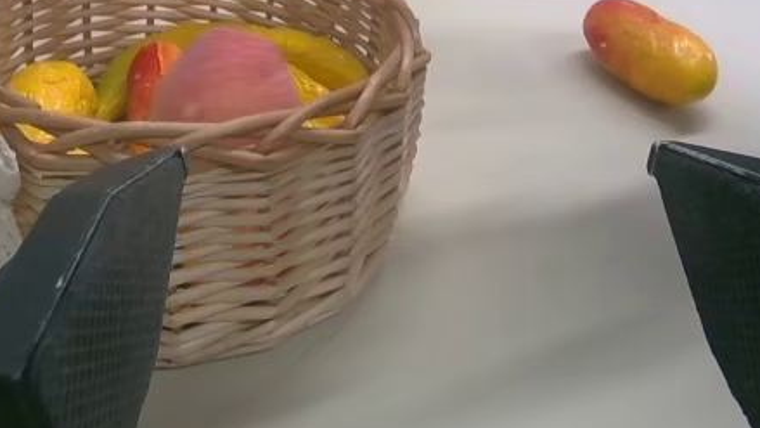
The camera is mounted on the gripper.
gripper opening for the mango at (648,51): 1.9 inches
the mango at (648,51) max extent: 3.6 inches
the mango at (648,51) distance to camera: 16.7 inches
